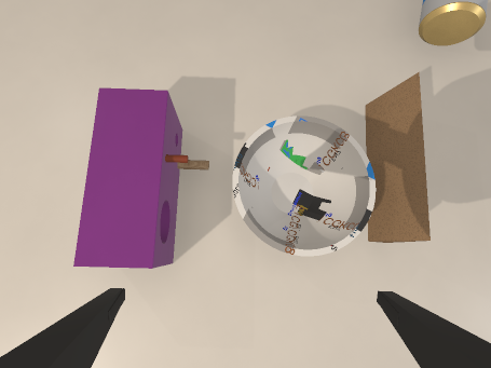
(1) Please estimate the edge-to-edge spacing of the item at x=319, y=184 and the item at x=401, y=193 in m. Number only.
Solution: 0.027
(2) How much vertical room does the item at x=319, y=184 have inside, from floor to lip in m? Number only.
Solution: 0.044
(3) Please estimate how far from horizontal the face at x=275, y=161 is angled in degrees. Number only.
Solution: 46
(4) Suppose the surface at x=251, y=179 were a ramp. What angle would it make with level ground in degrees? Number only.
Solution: 52
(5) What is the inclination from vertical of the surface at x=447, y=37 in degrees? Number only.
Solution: 0
